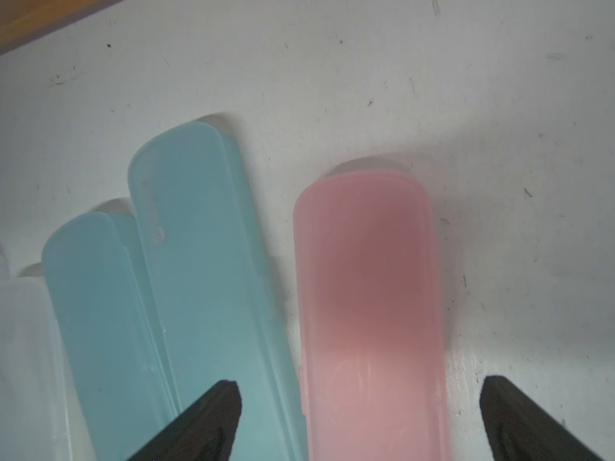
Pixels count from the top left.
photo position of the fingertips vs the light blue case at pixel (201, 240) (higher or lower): Lower.
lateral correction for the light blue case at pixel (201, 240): Left.
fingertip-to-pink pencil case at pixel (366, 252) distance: 6.3 cm.
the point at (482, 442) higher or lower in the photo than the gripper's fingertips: Lower.
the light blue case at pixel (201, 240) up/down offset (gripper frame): 1.4 cm up.
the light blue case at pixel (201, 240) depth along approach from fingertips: 7.7 cm.
